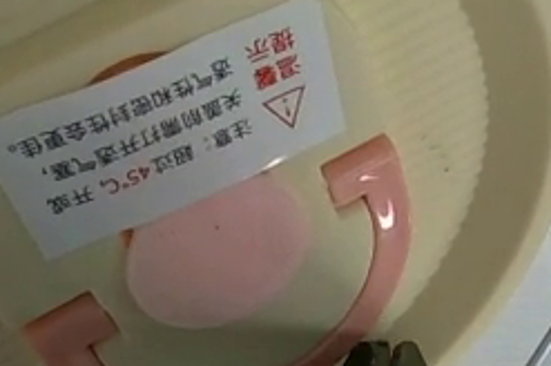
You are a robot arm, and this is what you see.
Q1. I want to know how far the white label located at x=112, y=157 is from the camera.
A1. 9.5cm

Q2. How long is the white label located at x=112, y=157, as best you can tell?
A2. 3.9cm

